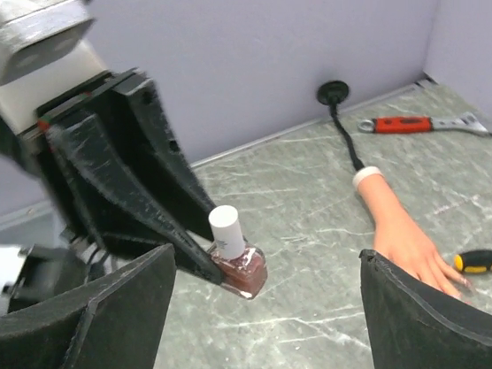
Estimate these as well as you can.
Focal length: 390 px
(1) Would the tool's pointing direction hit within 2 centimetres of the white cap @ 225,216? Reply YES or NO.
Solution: NO.
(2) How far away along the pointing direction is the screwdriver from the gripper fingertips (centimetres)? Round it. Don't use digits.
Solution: Nineteen centimetres.
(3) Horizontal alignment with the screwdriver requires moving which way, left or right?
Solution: Right.
